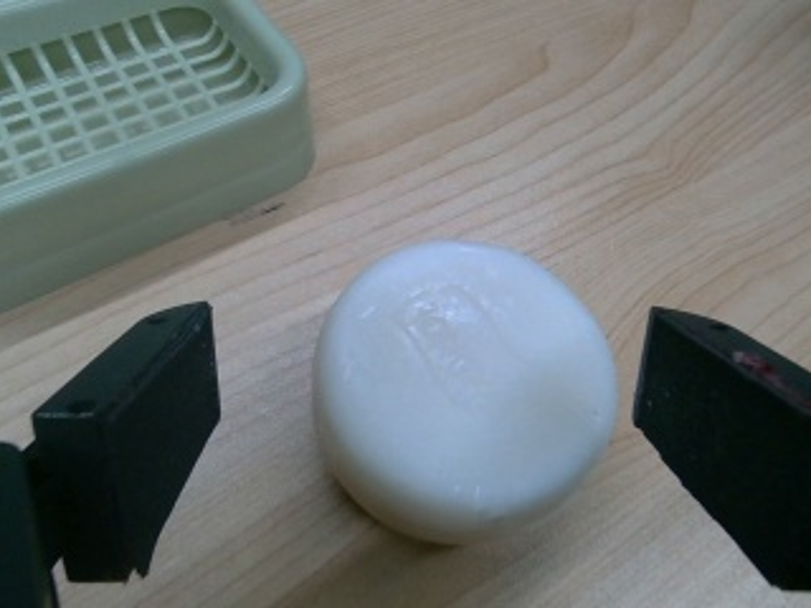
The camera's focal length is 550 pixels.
Looking at the round white soap bar at 465,386, how wide is it? I need it in cm. Around 6.0 cm.
Of the pale green soap dish at 74,140 and the round white soap bar at 465,386, which has the smaller depth? The round white soap bar.
